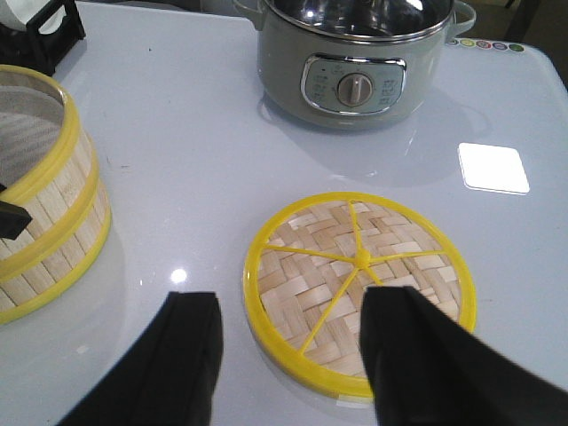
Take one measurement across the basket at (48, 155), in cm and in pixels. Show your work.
Actual size ~ 19.9 cm
Edges: (55, 82), (55, 296)
Size in pixels = 296 - 82 = 214 px
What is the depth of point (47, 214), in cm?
35.8
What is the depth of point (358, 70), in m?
0.485
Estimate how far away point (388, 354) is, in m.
0.088
